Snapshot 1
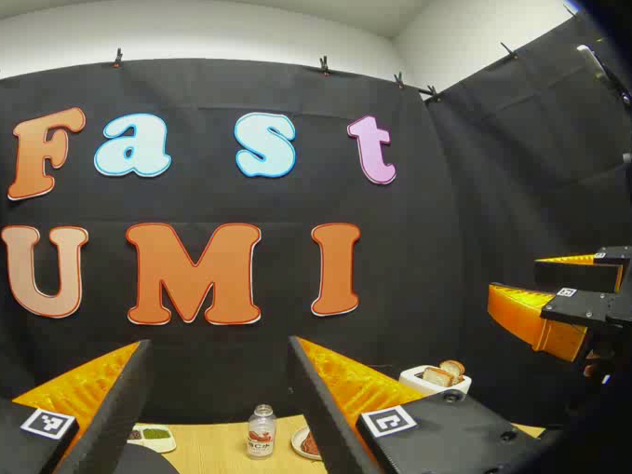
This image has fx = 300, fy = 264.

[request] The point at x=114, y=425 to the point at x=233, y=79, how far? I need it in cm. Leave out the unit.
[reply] 100.5
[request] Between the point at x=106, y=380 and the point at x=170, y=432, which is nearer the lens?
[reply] point at x=106, y=380
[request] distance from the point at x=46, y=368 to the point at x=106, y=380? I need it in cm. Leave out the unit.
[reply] 93.4
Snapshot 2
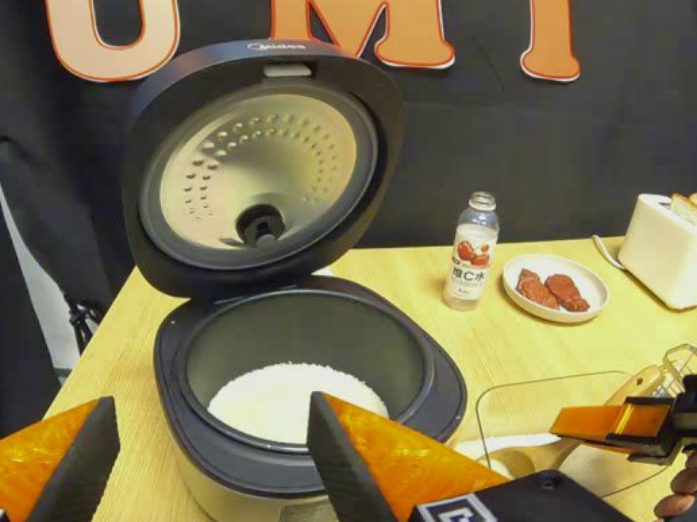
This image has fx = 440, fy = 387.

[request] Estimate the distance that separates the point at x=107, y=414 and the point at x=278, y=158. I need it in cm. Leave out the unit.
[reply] 26.5
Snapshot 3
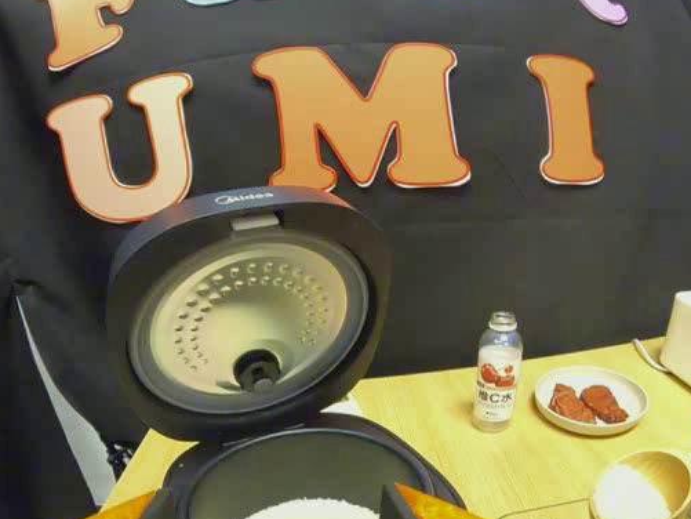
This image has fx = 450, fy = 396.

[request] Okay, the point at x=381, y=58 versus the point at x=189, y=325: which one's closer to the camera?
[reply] point at x=189, y=325
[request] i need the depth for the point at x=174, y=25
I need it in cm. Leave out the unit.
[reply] 67.9
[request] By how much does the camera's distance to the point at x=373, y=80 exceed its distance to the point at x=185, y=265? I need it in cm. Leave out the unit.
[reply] 42.7
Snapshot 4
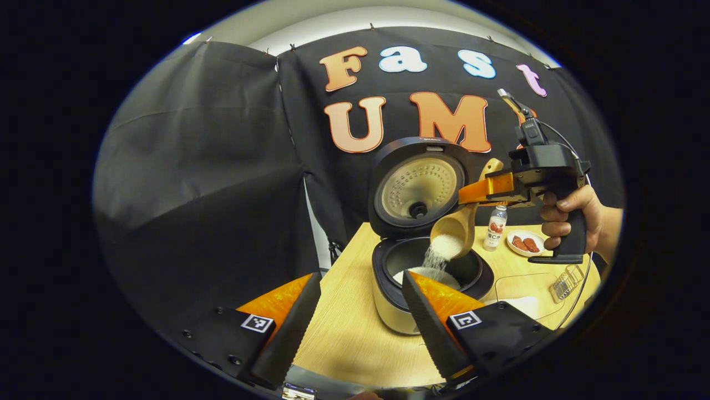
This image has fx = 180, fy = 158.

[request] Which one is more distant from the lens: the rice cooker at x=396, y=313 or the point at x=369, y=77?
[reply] point at x=369, y=77
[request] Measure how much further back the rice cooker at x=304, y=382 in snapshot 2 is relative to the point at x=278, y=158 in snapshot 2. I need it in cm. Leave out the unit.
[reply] 9.7
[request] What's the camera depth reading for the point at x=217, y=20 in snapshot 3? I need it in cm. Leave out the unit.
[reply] 67.8
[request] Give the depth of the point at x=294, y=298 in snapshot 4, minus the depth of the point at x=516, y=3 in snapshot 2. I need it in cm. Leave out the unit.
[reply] -53.4
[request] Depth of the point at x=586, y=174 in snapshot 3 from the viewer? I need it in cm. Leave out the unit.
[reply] 74.2
